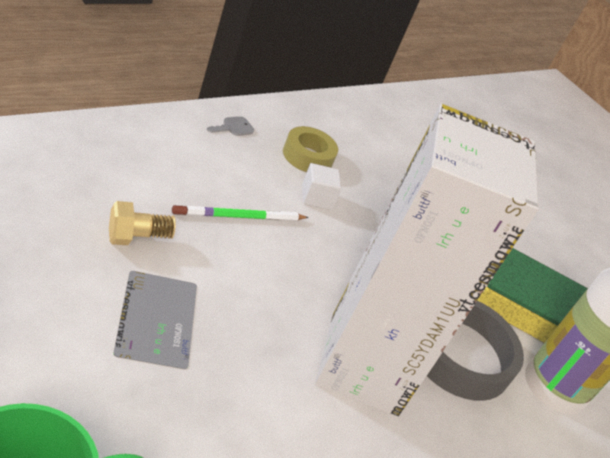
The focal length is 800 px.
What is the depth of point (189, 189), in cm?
71.9
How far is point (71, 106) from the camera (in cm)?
231.6
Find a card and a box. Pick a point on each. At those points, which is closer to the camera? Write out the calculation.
Card: at (156, 320), depth ≈ 59.5 cm
Box: at (429, 258), depth ≈ 50.6 cm
Compare the depths: 50.6 < 59.5
Closer to the camera: box
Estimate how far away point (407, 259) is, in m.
0.510
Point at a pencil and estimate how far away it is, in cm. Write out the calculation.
Pixel: (236, 213)
Edge pixels: (171, 209), (308, 217)
Apparent size = sqrt((308 - 171)^2 + (217 - 209)^2) = 137 px
Physical size ≈ 12.8 cm
Depth = focal length * physical size / apparent size = 800 * 12.8 / 137 = 74.7 cm
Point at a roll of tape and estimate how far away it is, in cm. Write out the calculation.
Pixel: (312, 142)
Edge pixels: (286, 140), (334, 159)
Apparent size = sqrt((334 - 286)^2 + (159 - 140)^2) = 52 px
Physical size ≈ 5.2 cm
Depth = focal length * physical size / apparent size = 800 * 5.2 / 52 = 80.0 cm
